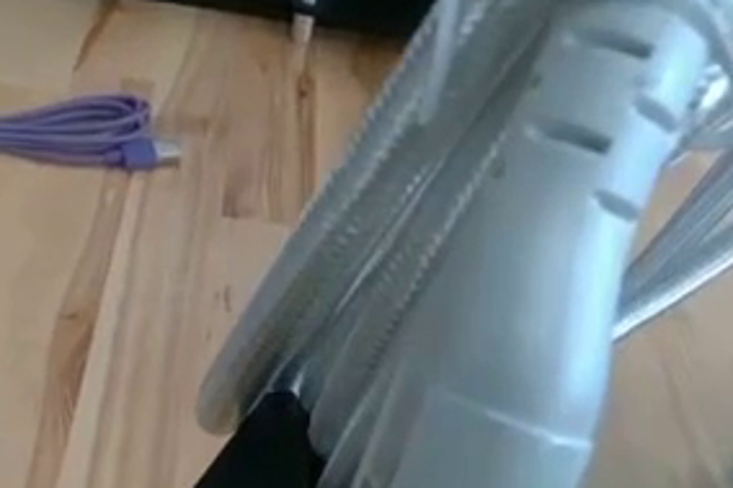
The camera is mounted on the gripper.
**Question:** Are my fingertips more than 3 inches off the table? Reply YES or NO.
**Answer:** YES

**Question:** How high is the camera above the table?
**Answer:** 10.3 inches

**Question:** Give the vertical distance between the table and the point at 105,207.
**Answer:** 0.0 inches

